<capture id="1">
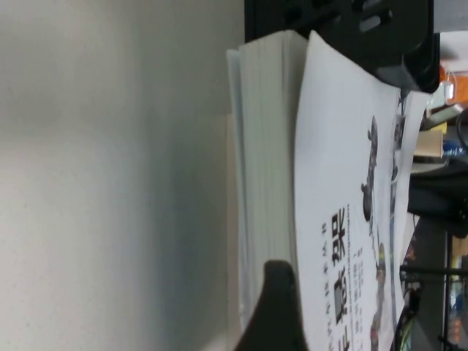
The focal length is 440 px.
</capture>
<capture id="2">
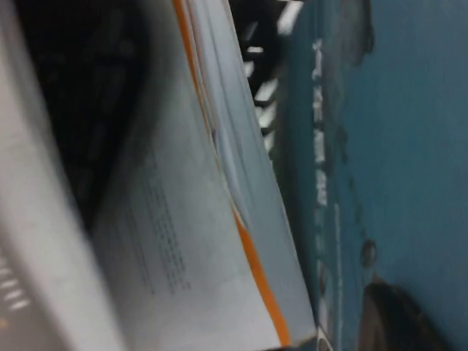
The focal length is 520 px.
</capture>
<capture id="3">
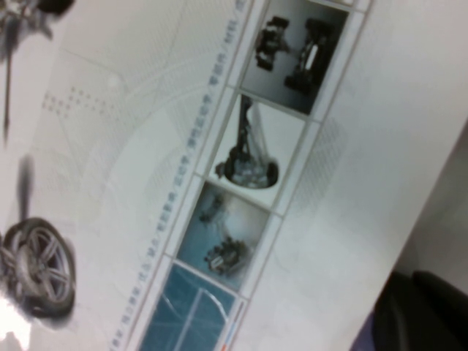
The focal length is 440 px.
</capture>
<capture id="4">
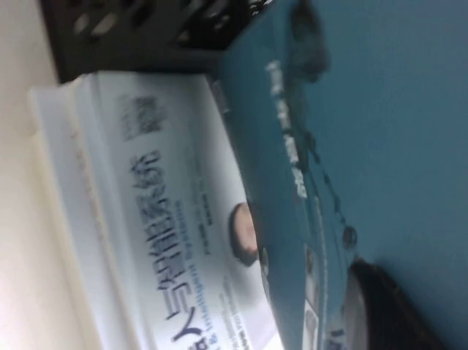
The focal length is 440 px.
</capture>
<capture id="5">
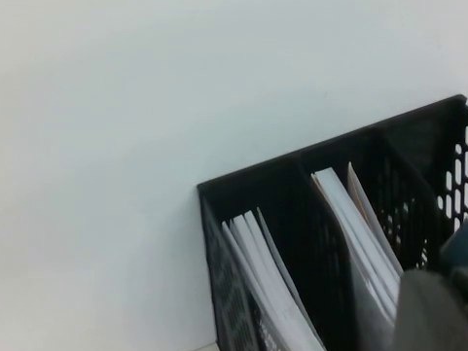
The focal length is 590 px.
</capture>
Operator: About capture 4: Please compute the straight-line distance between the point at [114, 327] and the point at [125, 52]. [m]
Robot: Roughly 0.166 meters.
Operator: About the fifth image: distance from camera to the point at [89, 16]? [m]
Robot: Looks like 0.330 meters.
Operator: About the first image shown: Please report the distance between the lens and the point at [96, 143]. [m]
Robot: Looks like 0.173 meters.
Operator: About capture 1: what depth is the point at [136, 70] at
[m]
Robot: 0.193 meters, roughly.
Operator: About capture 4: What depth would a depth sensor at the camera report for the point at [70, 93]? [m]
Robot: 0.253 meters, roughly.
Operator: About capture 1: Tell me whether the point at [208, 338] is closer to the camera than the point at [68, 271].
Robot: Nope.
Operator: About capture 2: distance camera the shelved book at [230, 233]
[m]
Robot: I'd say 0.175 meters.
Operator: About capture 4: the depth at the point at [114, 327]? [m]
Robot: Maybe 0.270 meters.
